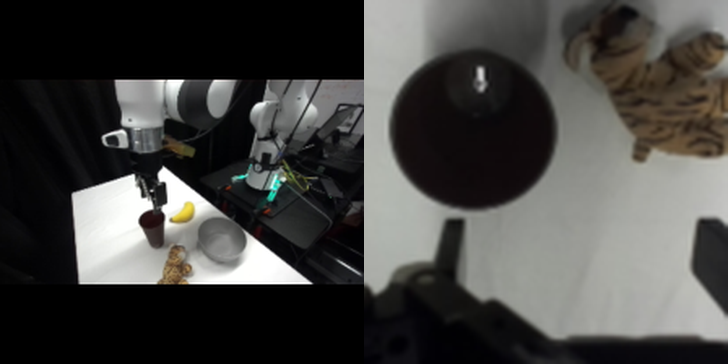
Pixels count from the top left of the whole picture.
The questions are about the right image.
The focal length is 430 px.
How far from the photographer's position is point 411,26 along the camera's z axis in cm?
32.8

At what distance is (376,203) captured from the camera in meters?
0.387

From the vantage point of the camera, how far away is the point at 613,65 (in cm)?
30.9

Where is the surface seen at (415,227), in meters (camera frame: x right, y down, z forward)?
(-0.126, 0.044, 0.401)

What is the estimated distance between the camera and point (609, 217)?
41.7 cm

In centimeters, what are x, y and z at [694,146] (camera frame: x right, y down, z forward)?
(10.7, -2.6, 32.1)

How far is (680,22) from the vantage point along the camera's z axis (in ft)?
1.145

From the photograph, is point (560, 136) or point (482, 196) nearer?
point (482, 196)

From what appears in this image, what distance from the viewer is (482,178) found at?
283 millimetres

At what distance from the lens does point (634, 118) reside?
33.2 cm

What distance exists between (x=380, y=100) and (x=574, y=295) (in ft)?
0.891

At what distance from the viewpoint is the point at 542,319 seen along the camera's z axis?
1.515 feet

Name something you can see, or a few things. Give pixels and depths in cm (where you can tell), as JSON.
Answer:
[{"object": "striped tan tiger soft toy", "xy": [659, 82], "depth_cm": 32.6}, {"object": "small dark reddish-brown tapered cup", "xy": [475, 132]}]

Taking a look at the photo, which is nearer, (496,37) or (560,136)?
(496,37)

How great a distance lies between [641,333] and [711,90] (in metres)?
0.295

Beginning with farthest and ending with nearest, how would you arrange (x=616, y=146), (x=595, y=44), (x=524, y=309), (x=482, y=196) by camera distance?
(x=524, y=309) → (x=616, y=146) → (x=595, y=44) → (x=482, y=196)

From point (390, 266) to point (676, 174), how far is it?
289 mm

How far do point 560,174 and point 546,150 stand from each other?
14.1 centimetres
